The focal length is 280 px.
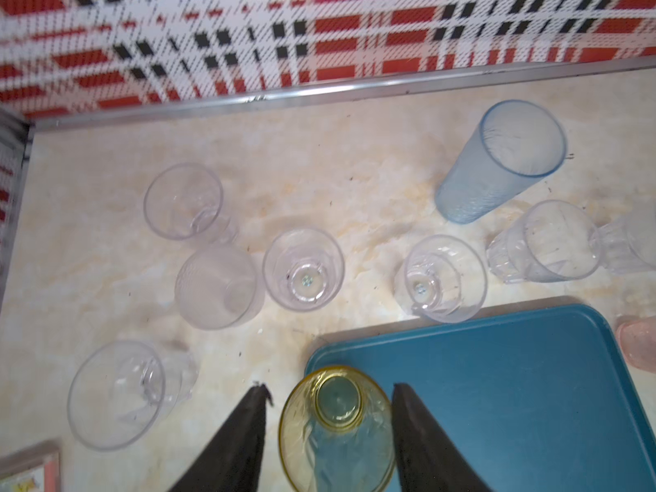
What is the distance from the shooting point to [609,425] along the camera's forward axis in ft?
1.06

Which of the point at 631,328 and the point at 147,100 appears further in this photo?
the point at 147,100

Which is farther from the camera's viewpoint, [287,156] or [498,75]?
[498,75]

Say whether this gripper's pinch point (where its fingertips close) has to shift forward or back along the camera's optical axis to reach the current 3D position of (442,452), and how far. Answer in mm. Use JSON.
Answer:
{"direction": "back", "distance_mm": 30}

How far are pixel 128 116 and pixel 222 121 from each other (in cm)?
15.8

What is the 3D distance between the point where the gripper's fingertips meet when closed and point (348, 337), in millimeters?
260

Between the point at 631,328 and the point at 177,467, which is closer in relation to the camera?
the point at 177,467

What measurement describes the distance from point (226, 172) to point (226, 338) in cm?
22.0

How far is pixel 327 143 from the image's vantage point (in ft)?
1.39

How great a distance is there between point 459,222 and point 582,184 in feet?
0.68

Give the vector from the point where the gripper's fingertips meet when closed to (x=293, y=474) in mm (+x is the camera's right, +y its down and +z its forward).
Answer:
(-24, 95, 93)

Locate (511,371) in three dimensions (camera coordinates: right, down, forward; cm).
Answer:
(22.1, 14.2, 33.6)

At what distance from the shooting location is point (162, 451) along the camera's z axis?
31.4 centimetres

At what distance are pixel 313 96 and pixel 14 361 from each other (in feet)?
1.71

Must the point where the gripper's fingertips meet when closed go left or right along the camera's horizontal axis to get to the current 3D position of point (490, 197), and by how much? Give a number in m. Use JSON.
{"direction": "right", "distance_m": 0.179}

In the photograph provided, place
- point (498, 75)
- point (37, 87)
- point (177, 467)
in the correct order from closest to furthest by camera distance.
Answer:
point (177, 467)
point (37, 87)
point (498, 75)

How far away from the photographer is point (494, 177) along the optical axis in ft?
0.90

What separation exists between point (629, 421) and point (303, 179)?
48.8 cm

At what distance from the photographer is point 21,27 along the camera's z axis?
1.097 feet

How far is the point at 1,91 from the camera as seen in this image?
0.40 m

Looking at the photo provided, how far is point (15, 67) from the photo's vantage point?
37.3 centimetres

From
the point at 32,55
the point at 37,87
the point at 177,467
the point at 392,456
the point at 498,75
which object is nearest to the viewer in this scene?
the point at 392,456

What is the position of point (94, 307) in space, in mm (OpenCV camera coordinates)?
(-299, 73, 354)

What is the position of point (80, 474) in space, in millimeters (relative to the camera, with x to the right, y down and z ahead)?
(-273, 235, 306)

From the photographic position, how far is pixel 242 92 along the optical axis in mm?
473

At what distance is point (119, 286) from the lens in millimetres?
362

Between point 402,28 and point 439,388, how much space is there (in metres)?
0.49
